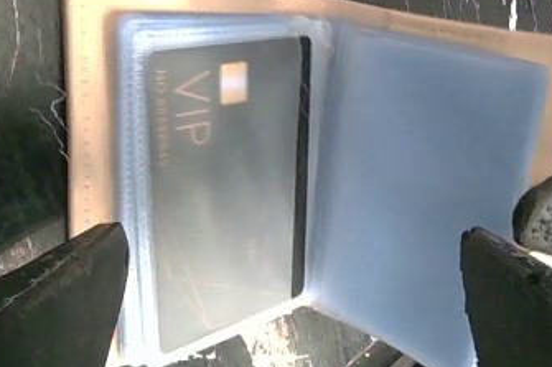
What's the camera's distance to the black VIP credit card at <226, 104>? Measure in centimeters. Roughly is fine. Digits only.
18
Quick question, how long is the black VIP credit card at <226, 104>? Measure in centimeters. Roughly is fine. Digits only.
9
